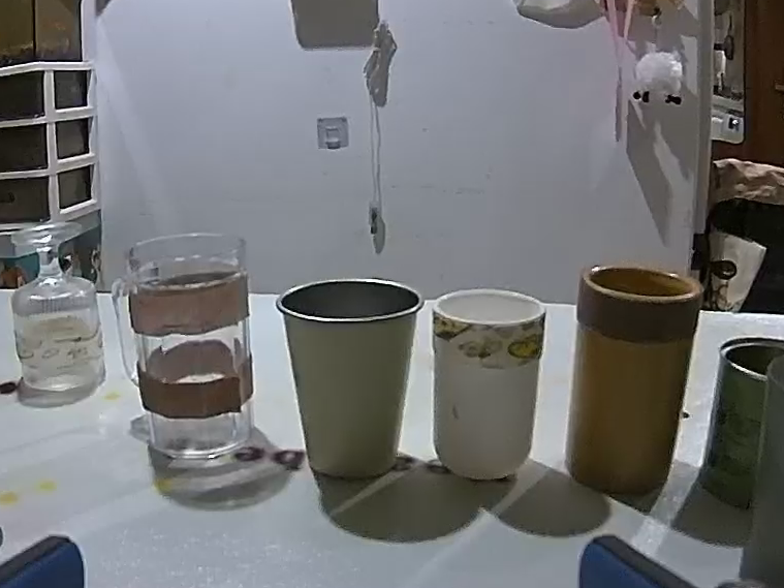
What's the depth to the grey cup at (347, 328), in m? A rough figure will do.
Roughly 0.40 m.
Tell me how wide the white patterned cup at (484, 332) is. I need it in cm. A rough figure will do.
Just about 6 cm.
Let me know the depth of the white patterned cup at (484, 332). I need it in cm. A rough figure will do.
Around 39 cm.
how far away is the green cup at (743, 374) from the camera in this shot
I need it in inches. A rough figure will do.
Close to 15 in.
